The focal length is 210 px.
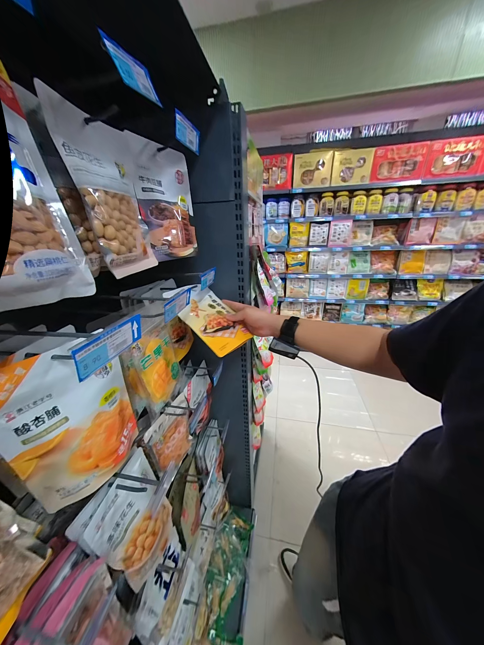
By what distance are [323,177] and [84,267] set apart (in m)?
2.43

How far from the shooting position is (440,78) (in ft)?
4.70

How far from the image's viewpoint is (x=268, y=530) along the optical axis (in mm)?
1167

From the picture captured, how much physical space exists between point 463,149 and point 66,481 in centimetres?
300.4

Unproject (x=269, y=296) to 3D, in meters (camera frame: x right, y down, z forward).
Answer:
(0.098, -0.095, 0.745)

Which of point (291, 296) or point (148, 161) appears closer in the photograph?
point (148, 161)

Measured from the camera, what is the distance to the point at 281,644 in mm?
843

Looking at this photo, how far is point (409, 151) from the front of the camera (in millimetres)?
1770

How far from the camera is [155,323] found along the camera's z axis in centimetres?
46.3

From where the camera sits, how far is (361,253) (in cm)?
222.1

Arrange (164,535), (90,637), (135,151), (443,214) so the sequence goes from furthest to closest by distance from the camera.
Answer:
(443,214), (164,535), (135,151), (90,637)

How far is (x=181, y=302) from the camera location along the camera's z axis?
41.2 cm

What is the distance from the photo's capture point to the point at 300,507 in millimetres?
1310

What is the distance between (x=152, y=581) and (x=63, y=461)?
480mm

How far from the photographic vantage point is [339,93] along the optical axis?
165.4 centimetres

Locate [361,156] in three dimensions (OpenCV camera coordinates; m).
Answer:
(1.082, -1.497, 1.869)

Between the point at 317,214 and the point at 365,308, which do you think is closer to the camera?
the point at 317,214

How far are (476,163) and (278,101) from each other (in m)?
1.76

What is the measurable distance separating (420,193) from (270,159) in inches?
56.93

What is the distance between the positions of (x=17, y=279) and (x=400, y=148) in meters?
2.69

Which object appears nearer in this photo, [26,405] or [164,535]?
[26,405]

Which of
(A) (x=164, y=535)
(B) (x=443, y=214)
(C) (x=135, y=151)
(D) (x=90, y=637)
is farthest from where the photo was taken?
(B) (x=443, y=214)

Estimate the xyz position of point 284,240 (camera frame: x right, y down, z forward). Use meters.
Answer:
(0.478, -0.925, 2.319)
